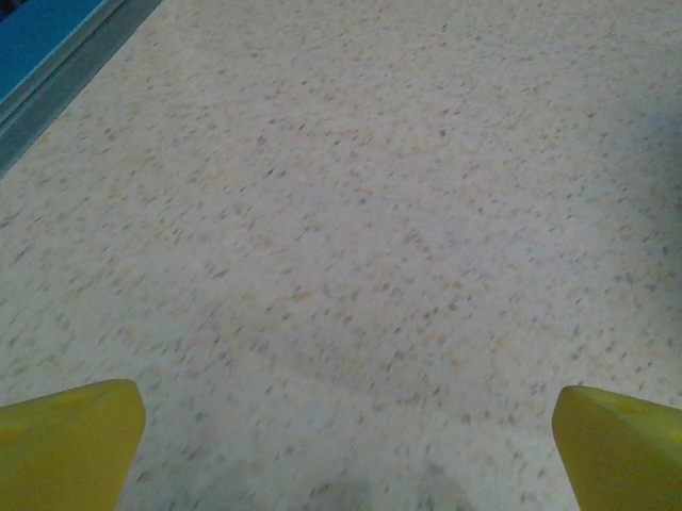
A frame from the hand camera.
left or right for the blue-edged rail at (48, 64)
Should be left.
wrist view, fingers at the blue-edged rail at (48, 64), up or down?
Should be up.
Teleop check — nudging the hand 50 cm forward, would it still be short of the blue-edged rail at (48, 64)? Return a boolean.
False
